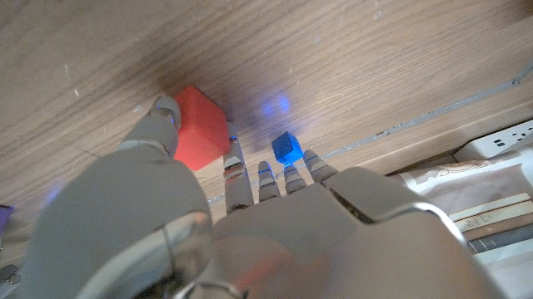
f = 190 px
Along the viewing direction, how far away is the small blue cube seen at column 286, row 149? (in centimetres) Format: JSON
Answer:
{"estimate_cm": 20.9}
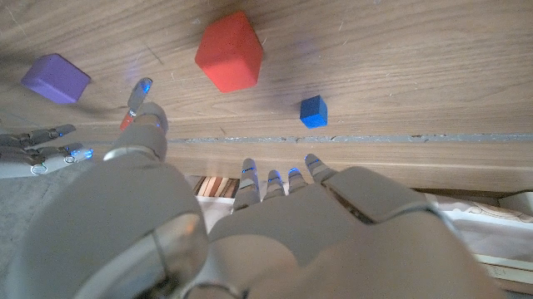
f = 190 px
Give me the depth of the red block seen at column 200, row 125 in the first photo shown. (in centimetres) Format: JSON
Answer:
{"estimate_cm": 12.5}
